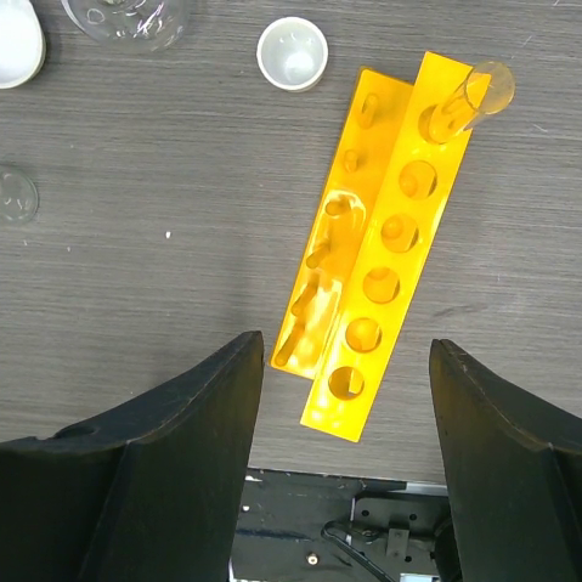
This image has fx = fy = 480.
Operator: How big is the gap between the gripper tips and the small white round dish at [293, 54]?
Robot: 10.4 inches
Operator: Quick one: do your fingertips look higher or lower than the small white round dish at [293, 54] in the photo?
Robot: lower
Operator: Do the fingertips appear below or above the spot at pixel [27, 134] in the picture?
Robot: below
